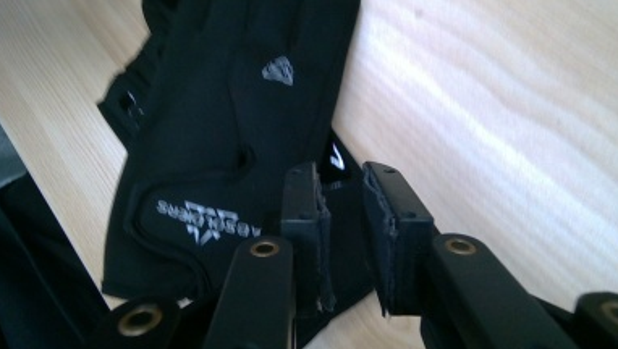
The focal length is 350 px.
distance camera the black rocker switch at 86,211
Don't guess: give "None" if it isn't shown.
None
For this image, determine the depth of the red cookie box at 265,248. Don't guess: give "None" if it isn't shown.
None
